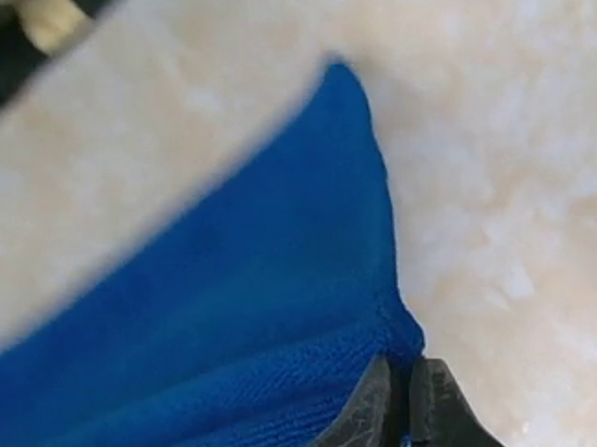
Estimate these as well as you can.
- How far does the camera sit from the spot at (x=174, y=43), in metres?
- About 0.441 m.
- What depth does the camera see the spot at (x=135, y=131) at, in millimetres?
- About 446 mm.
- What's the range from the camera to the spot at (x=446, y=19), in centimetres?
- About 38.2 cm.
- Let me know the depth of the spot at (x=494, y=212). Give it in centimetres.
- About 36.5 cm.
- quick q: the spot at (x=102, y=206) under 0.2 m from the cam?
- Nope.
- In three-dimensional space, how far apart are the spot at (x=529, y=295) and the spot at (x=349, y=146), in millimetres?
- About 113 mm.
